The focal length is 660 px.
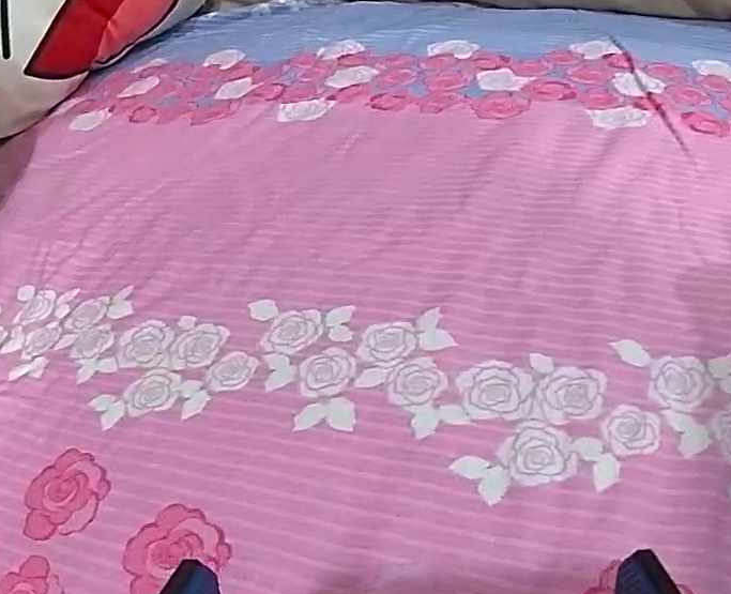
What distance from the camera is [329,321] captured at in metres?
0.251

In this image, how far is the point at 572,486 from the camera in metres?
0.179

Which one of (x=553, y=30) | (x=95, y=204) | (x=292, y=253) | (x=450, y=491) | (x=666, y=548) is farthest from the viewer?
(x=553, y=30)

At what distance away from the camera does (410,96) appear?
397 mm

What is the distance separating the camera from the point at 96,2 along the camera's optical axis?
50.0cm

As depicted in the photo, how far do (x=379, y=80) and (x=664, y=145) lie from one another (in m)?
0.193

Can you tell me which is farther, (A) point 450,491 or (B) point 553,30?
(B) point 553,30

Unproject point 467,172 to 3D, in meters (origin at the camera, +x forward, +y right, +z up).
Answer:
(0.318, 0.049, 0.062)

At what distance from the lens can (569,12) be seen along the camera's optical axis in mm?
483

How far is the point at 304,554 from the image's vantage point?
0.581 feet

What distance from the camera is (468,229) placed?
28.1 centimetres

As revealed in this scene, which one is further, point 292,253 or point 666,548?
point 292,253

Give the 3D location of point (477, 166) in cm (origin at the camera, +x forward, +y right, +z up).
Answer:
(32.0, 5.5, 6.6)

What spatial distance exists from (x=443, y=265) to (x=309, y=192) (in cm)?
9.6

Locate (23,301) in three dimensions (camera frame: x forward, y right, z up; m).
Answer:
(0.303, -0.174, 0.003)

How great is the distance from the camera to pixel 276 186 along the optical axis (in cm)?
33.7

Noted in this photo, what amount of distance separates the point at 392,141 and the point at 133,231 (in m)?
0.146

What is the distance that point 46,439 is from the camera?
22.9 cm

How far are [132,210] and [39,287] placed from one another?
0.223ft

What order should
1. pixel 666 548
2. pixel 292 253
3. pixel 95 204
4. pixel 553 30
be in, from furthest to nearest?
pixel 553 30
pixel 95 204
pixel 292 253
pixel 666 548

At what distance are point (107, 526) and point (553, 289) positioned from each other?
182 mm

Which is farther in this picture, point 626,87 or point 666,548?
point 626,87

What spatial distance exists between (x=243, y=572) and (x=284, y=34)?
47.1 centimetres
